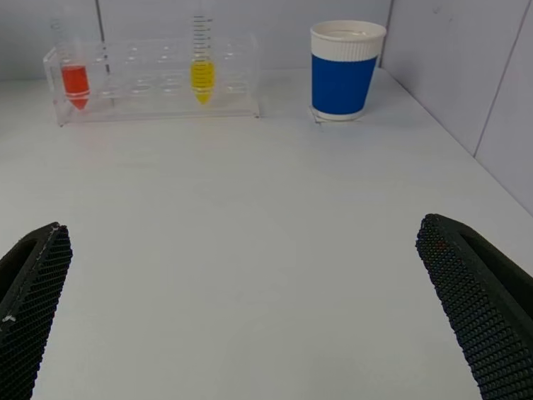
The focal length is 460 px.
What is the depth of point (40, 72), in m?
0.671
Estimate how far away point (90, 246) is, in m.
0.351
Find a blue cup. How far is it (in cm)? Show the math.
Pixel: (348, 40)
Edges: (348, 20), (348, 120)
Span in the image = 120 - 20 = 100 px
True span: about 10.7 cm
Depth = focal length * true span / span in the image = 460 * 10.7 / 100 = 49.2 cm
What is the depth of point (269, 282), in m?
0.314
